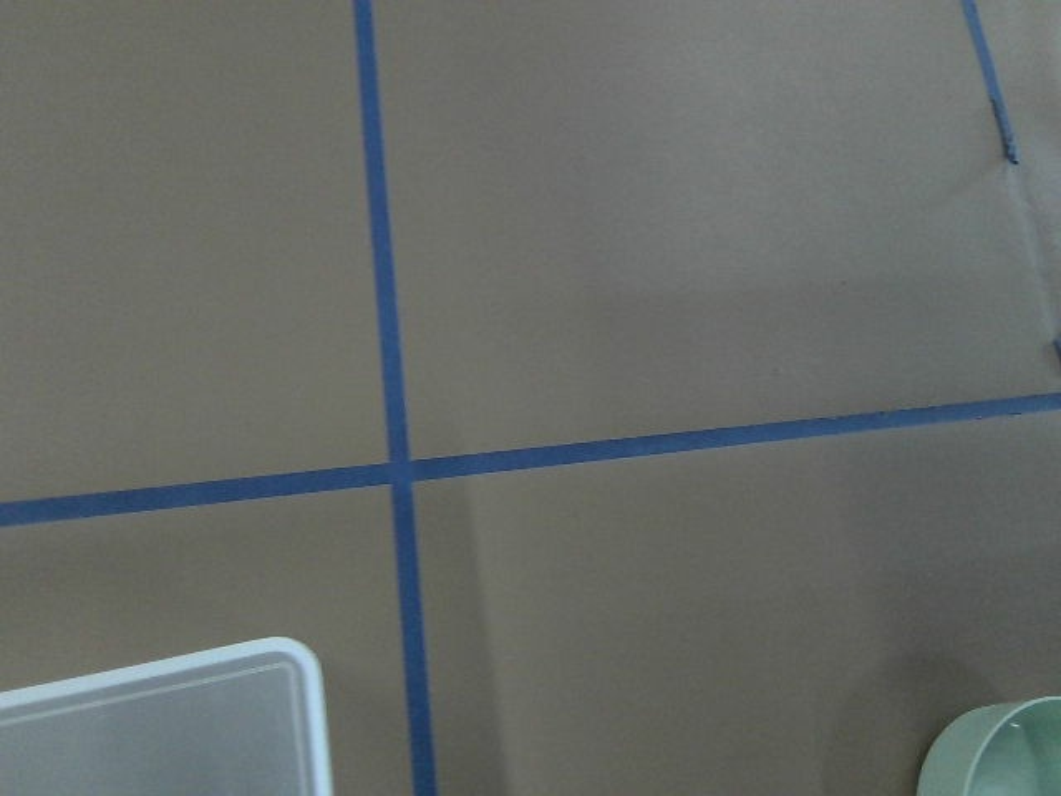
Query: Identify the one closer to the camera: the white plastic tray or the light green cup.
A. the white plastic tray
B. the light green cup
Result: A. the white plastic tray
